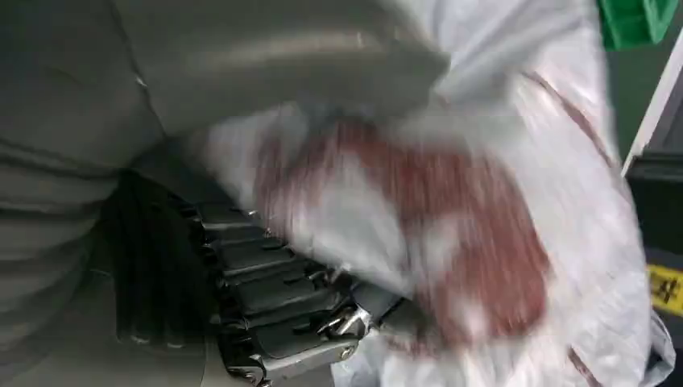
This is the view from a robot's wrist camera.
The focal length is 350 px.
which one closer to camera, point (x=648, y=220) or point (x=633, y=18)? Going with point (x=648, y=220).
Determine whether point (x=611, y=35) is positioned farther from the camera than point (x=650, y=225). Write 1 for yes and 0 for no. 1
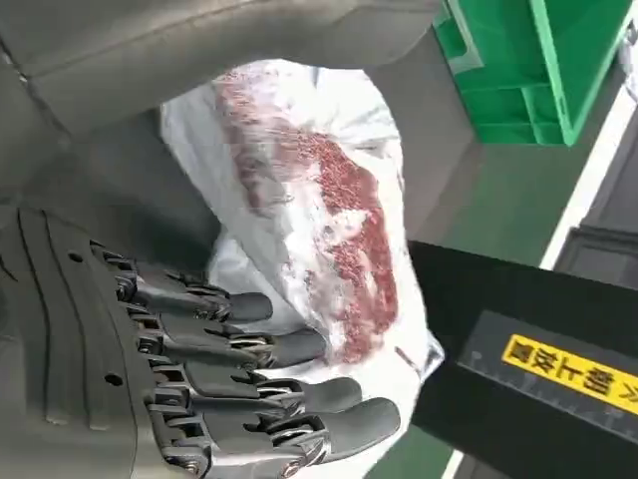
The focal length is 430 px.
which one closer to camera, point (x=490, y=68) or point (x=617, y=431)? Going with point (x=617, y=431).
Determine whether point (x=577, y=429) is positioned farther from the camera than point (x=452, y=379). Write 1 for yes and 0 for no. 0
